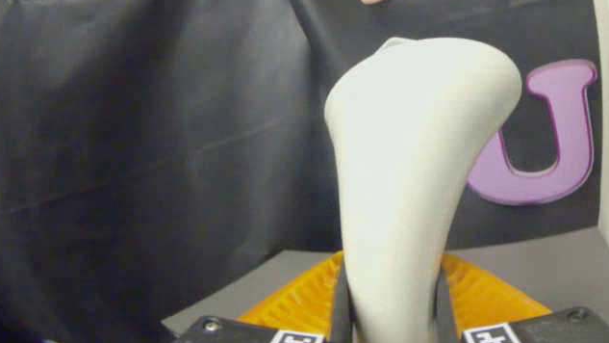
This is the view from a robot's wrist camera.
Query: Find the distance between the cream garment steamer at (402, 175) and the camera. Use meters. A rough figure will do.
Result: Seen from the camera, the cream garment steamer at (402, 175) lies at a depth of 0.11 meters.
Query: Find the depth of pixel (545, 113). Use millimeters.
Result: Pixel (545, 113) sits 397 millimeters from the camera.
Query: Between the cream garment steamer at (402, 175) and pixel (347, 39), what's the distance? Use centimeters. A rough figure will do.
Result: In the real scene, the cream garment steamer at (402, 175) and pixel (347, 39) are separated by 55 centimeters, point to point.
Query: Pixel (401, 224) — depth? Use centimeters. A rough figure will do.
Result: In this image, the depth of pixel (401, 224) is roughly 11 centimeters.
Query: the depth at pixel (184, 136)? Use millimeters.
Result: The distance from the camera to pixel (184, 136) is 590 millimeters.
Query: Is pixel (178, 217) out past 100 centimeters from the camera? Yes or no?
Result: No
